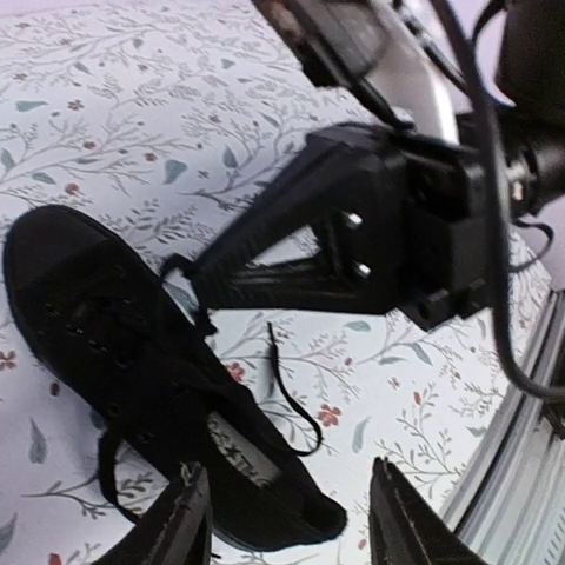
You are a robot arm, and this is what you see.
Assuming x increases rightward, does the floral cloth near column 146, row 117 have a smaller x-coordinate than the image's centre pixel? Return JSON.
=> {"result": "yes"}
If you push the shoe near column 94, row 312 sideways from its left side, as seen from the camera, does it move toward the gripper or away from the gripper? Return JSON.
=> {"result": "toward the gripper"}
Moving the shoe away from the photo's centre by pushing: which side is the pusher on, right or left? Return JSON.
=> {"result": "right"}
In photo terms, if a rope tied to the floral cloth near column 146, row 117 is pulled rightwards, does the floral cloth near column 146, row 117 move toward the centre or away from the centre? Return JSON.
=> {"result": "toward the centre"}
